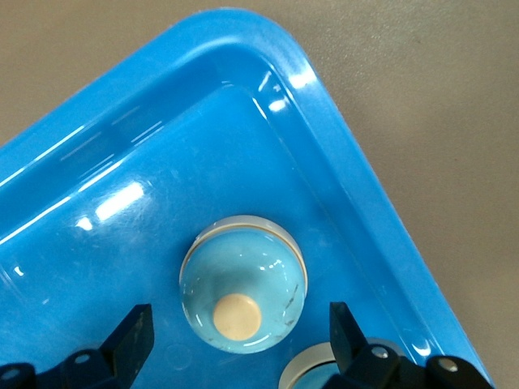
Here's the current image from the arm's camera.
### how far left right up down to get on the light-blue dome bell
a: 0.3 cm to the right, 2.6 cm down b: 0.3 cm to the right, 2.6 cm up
b

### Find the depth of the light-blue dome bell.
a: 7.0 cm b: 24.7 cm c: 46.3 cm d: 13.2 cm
d

